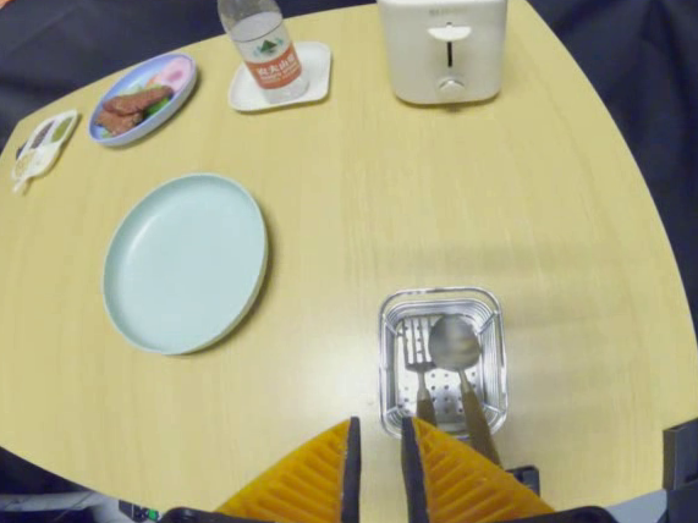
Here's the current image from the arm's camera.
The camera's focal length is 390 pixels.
Along the camera's viewing axis, the wooden table located at (450, 196) is 372mm out.
Of the white coaster located at (318, 73) and the pale blue plate located at (187, 263), the one nearer the lens is the pale blue plate.
Taking point (147, 260) as the reference, the small patterned dish located at (143, 98) is farther away by 95mm.
Relative to the camera, the white toaster located at (441, 23) sits at a depth of 286mm.
The camera sees point (185, 345) at a depth of 352mm.
Point (174, 453) lies at a distance from point (147, 260) of about 240mm.
The camera sees point (301, 340) at a depth of 344mm.
The estimated depth of point (174, 453) from the camera is 321mm.
